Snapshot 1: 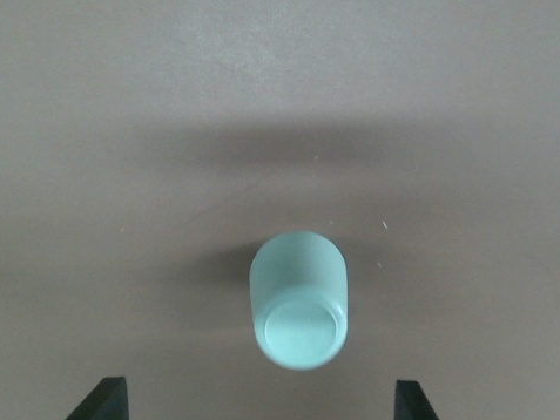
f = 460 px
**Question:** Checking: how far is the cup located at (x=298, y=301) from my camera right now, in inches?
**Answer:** It's 10.3 inches away.

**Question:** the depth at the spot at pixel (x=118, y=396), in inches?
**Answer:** Approximately 5.6 inches.

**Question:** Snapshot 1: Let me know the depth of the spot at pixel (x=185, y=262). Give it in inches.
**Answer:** 13.6 inches from the camera.

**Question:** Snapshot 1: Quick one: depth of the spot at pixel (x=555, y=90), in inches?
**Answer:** Roughly 12.2 inches from the viewpoint.

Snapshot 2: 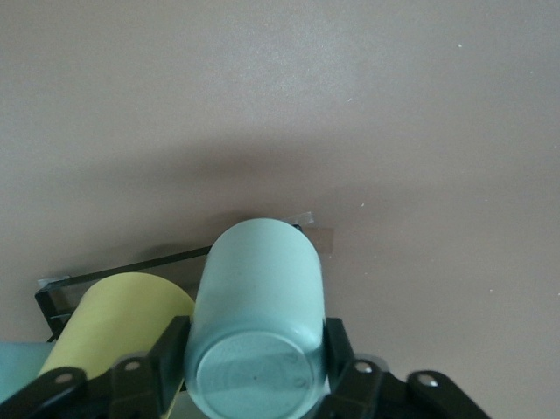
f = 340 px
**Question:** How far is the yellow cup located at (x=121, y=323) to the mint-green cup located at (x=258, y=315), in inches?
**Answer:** They're about 3.6 inches apart.

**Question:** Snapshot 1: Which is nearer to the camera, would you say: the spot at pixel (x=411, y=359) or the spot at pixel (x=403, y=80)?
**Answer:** The spot at pixel (x=403, y=80) is nearer.

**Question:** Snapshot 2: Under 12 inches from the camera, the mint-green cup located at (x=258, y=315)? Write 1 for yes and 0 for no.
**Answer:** 1

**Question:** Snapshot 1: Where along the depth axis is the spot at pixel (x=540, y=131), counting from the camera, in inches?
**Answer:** Roughly 12.5 inches.

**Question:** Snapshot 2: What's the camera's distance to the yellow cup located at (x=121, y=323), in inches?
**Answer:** 6.9 inches or so.

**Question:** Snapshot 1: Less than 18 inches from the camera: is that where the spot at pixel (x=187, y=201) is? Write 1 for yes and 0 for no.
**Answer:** 1

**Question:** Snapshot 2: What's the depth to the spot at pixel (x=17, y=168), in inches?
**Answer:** 10.0 inches.

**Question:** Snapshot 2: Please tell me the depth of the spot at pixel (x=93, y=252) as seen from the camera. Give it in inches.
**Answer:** Roughly 10.8 inches.

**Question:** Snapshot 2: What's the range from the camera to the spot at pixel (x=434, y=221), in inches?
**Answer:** About 11.2 inches.

